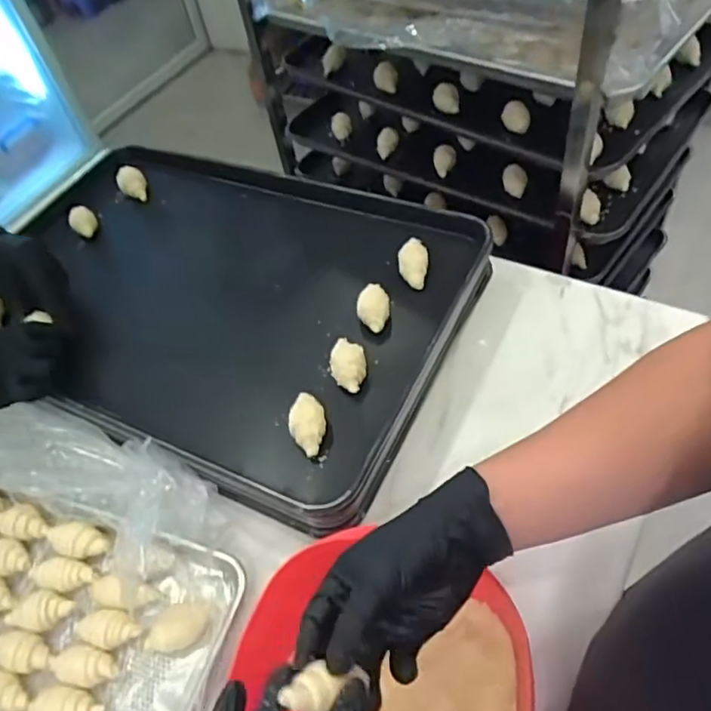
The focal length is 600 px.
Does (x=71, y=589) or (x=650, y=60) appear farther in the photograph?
(x=650, y=60)

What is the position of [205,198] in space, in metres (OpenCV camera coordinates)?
(-0.218, -0.229, 0.877)

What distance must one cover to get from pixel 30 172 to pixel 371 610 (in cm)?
243.1

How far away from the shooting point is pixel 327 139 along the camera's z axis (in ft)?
3.571

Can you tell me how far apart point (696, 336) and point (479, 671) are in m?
0.288

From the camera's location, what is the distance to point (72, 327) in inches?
27.61

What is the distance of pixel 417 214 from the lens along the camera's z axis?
752 millimetres

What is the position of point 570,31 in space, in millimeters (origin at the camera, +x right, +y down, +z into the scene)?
(230, -348, 649)

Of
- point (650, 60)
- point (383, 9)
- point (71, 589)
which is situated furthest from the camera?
point (383, 9)

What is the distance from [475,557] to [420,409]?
0.223 meters

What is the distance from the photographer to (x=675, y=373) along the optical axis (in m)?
0.386

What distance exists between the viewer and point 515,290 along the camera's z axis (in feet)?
2.355

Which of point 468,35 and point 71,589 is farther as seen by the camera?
point 468,35

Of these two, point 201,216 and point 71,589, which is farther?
point 201,216

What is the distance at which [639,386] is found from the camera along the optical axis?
398 millimetres

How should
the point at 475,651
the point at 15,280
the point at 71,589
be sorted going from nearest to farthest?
the point at 475,651 → the point at 71,589 → the point at 15,280

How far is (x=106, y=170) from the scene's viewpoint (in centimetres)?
94.3

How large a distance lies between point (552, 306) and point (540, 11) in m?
0.321

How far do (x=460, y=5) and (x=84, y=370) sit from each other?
0.598 m

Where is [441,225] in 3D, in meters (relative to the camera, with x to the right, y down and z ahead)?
(0.105, -0.159, 0.736)

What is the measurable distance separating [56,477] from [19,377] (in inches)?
4.56

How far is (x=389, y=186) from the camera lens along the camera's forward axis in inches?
40.84

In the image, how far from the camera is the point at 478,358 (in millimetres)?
659
